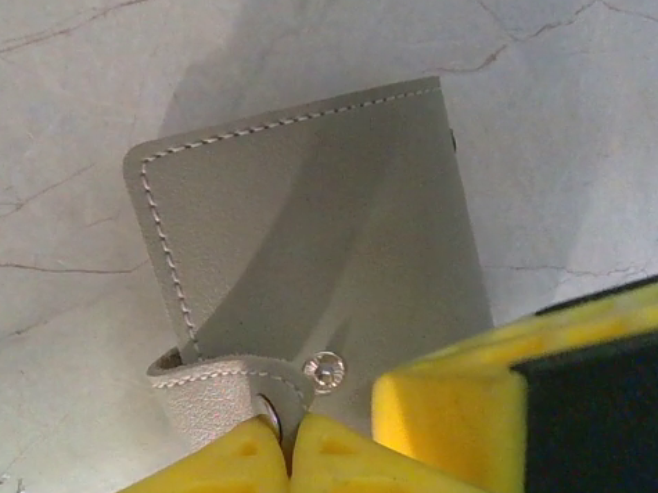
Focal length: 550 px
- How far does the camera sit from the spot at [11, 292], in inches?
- Roughly 4 in
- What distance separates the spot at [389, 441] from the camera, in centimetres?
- Roughly 10 cm
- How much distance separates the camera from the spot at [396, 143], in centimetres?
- Roughly 14 cm
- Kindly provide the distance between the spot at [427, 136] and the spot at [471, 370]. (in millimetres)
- Roughly 77 mm
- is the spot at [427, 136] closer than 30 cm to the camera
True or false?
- True
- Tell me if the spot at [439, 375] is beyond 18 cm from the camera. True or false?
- False
